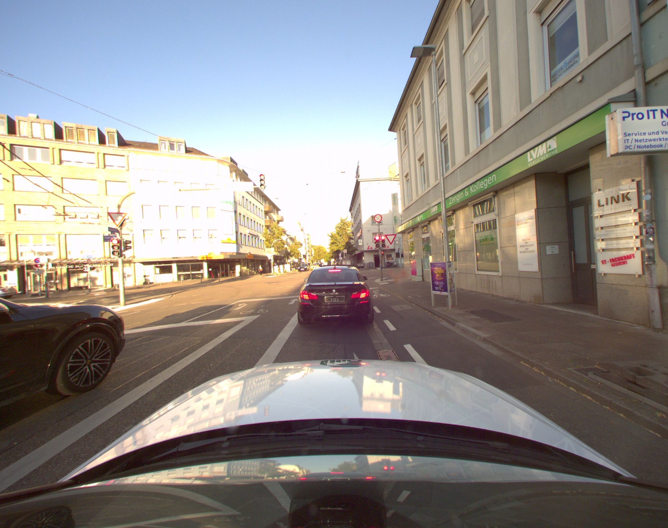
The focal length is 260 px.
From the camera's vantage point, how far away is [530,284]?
667 centimetres

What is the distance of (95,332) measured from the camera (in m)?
3.48

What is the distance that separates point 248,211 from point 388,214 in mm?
24644

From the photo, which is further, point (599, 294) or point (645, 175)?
point (599, 294)

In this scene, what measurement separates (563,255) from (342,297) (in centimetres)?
562

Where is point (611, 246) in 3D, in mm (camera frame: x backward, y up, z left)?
(-4626, 314, -5076)

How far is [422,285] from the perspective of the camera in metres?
12.8

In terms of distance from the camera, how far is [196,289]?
18.9 m

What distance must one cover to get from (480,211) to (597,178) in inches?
178

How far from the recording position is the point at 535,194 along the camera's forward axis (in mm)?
6335

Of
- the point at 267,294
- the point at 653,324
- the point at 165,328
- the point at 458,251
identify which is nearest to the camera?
the point at 653,324

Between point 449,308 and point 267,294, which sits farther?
point 267,294

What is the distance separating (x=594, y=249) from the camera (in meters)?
4.98

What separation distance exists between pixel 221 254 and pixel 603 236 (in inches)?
1455

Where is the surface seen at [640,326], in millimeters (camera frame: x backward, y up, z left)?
(-4132, -1003, -5016)

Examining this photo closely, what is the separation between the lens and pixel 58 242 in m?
28.9

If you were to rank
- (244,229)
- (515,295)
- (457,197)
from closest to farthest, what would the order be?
(515,295), (457,197), (244,229)

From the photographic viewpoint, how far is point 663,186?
3874 mm

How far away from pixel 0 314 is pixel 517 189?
31.8ft

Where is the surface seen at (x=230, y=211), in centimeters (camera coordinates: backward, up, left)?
(-3674, 732, 1481)

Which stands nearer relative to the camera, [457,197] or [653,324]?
[653,324]

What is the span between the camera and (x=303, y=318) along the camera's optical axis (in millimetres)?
5728

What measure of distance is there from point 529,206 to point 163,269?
134ft
